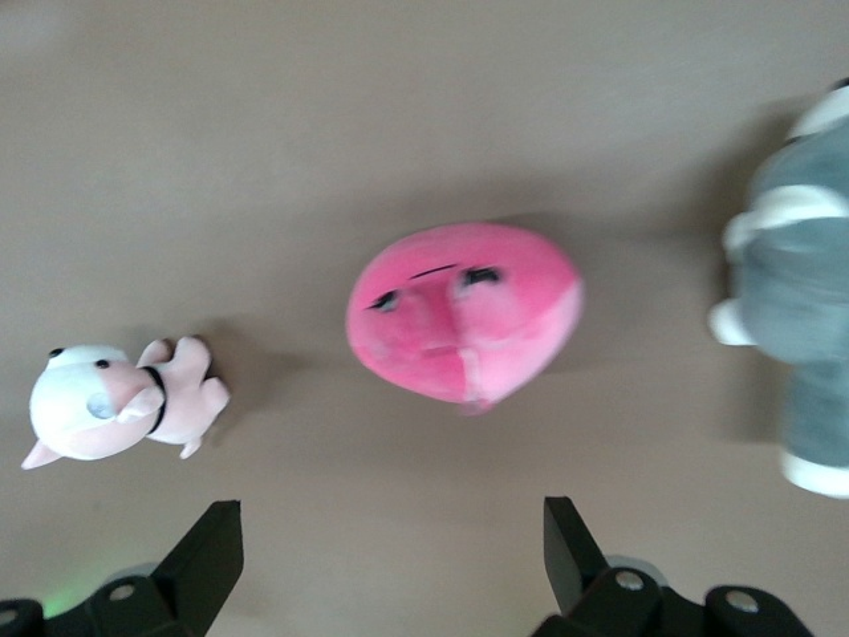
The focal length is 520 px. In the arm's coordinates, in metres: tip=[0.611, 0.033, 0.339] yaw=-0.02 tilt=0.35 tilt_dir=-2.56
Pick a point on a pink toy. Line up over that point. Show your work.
Pink toy: at (464, 308)
Going straight down, the gripper lands at: (486, 334)
Gap right in the picture ≈ -0.013 m
Gap up in the picture ≈ 0.018 m
Picture right, in the arm's axes = (cos(yaw), sin(yaw)) = (cos(-0.02), sin(-0.02)) = (1.000, -0.020)
Picture up, in the arm's axes = (-sin(yaw), cos(yaw)) = (0.020, 1.000)
Move = gap right * picture right + gap up * picture up = -0.013 * (1.000, -0.020) + 0.018 * (0.020, 1.000) = (-0.013, 0.018) m
Target = tip + move = (0.611, 0.033) + (-0.013, 0.018) = (0.598, 0.051) m
Length of the move = sqrt((-0.013)^2 + 0.018^2) = 0.022 m
Lined up before moving (within 0.02 m)? 0.022 >= 0.02, so no
